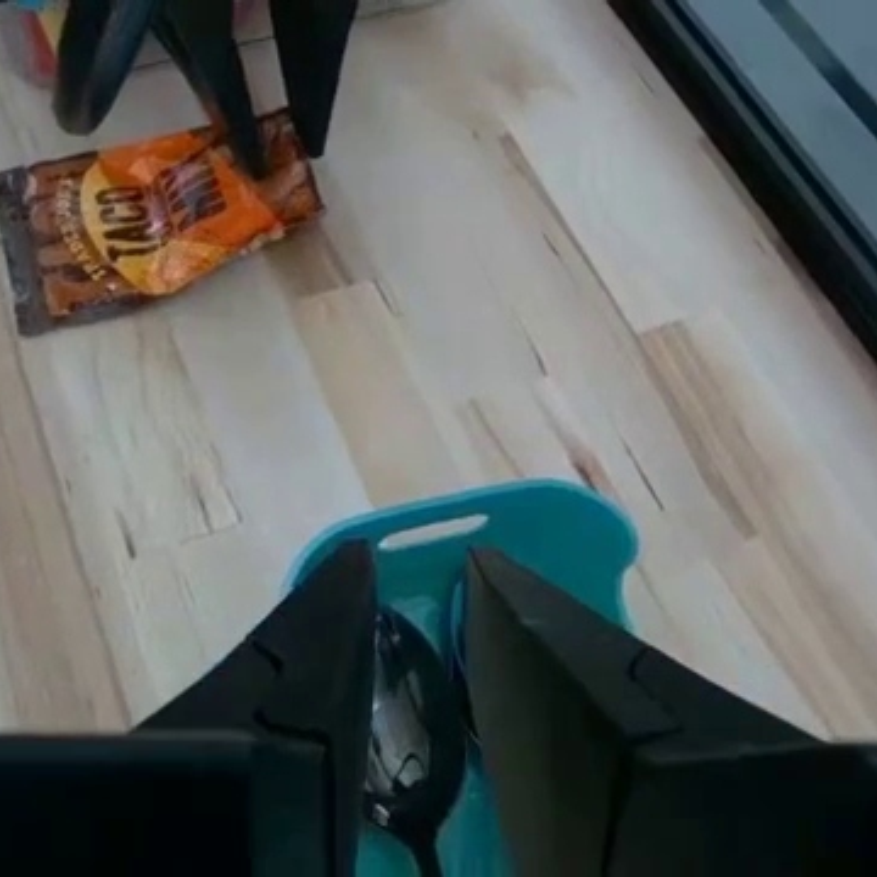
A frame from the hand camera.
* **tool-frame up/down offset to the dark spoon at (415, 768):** down 4 in
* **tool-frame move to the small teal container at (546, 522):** right 2 in, then down 2 in, then forward 4 in
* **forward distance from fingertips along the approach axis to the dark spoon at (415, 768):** 3 in
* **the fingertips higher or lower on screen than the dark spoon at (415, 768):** higher
